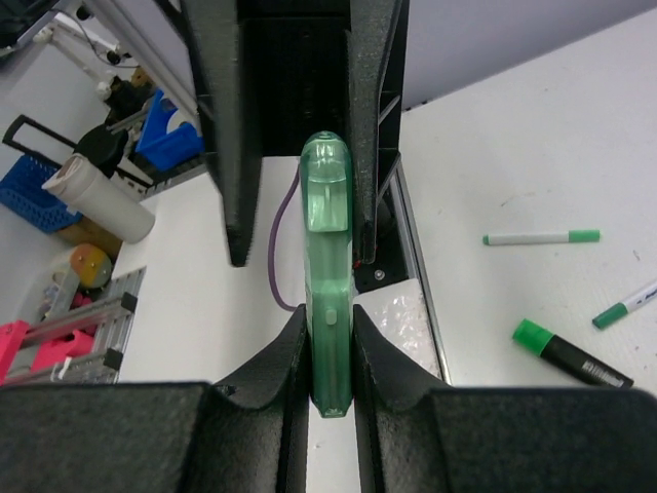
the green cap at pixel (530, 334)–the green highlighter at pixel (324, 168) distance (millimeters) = 378
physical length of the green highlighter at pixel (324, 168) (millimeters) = 78
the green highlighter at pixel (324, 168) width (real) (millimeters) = 12
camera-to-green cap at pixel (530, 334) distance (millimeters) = 402
